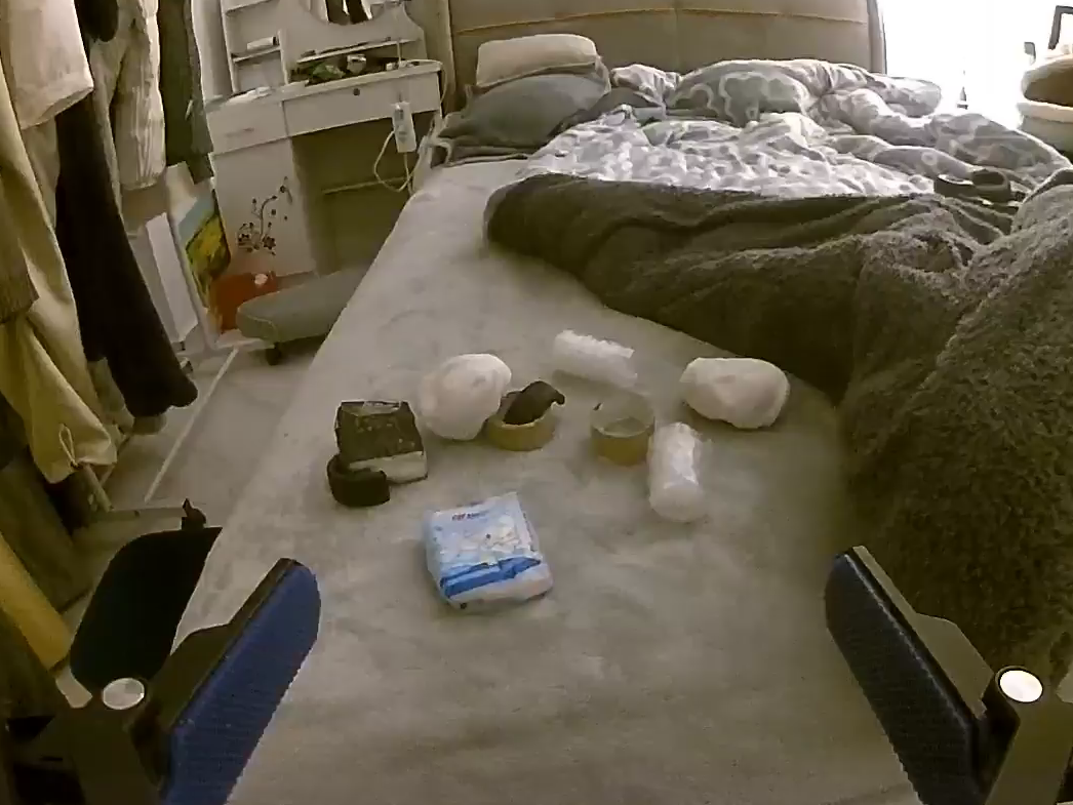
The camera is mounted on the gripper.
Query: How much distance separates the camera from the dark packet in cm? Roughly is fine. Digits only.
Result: 40
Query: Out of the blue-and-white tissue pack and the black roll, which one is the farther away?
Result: black roll
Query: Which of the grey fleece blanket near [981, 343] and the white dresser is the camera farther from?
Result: white dresser
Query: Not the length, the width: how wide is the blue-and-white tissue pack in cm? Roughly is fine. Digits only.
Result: 6
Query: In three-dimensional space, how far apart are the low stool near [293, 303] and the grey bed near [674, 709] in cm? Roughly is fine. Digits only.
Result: 157
